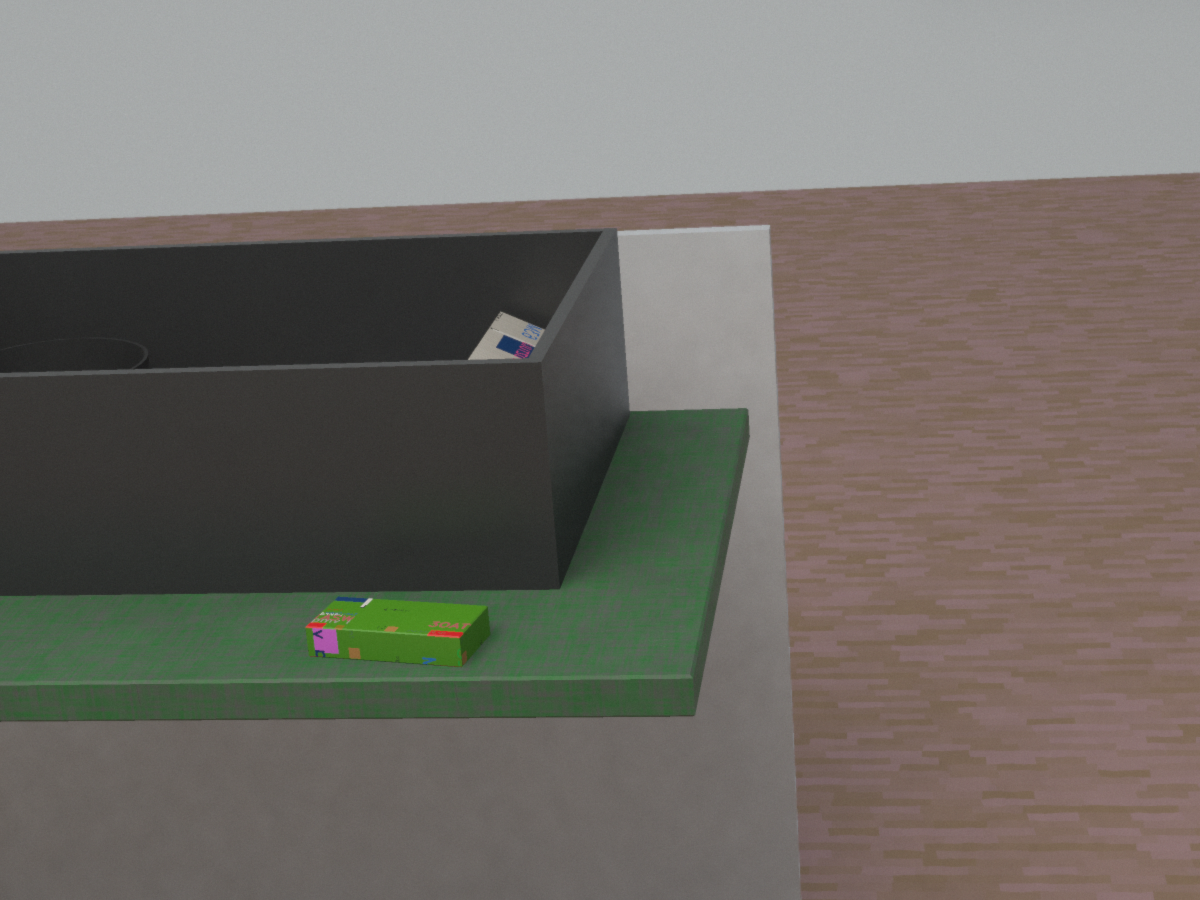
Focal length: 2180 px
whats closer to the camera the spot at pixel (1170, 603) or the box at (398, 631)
box at (398, 631)

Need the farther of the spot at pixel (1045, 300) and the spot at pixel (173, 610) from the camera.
spot at pixel (1045, 300)

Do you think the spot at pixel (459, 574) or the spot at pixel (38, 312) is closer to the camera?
spot at pixel (459, 574)

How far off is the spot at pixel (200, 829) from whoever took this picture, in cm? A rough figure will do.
242

